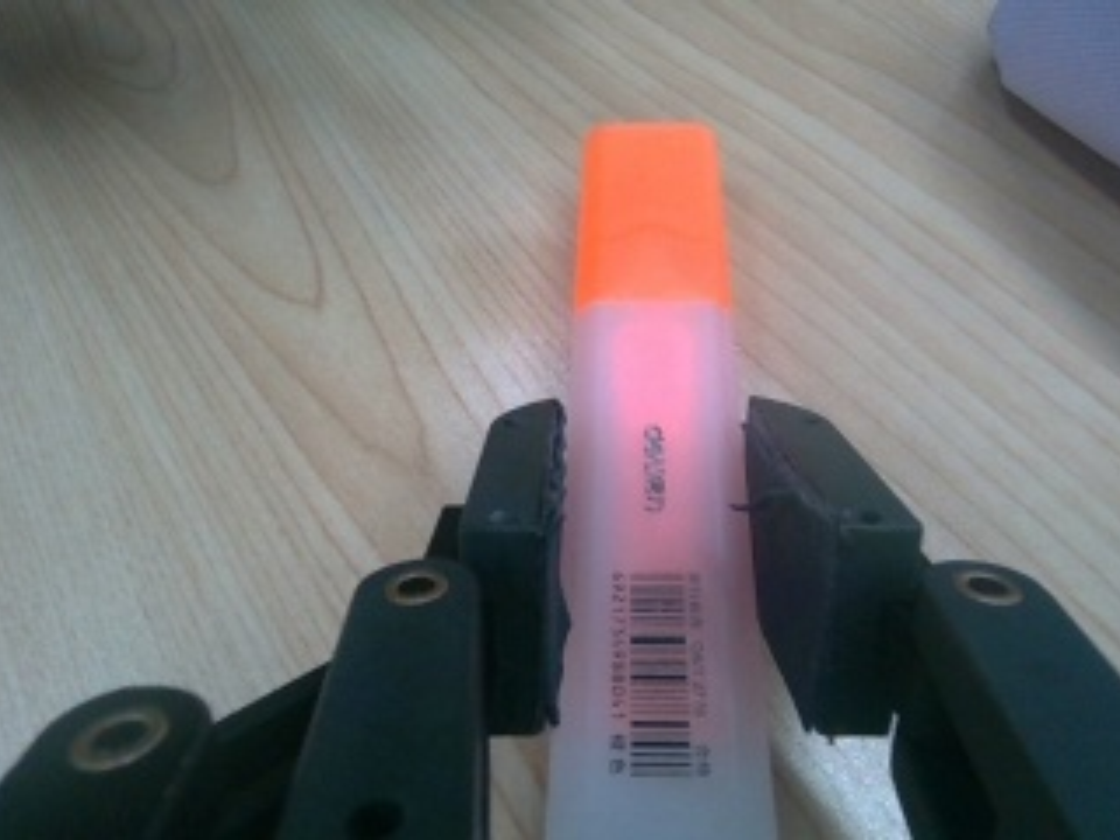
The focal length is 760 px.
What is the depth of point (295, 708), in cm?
6.3
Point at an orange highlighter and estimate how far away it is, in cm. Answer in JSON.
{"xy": [659, 775], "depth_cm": 7.1}
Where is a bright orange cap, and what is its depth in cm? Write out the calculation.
Location: (649, 257)
Endpoints: (582, 215), (722, 215)
Span in the image = 722 - 582 = 140 px
True span ≈ 2.1 cm
Distance from the camera = focal length · true span / span in the image = 760 · 2.1 / 140 = 11.4 cm
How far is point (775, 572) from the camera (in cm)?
8.1
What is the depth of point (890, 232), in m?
0.14
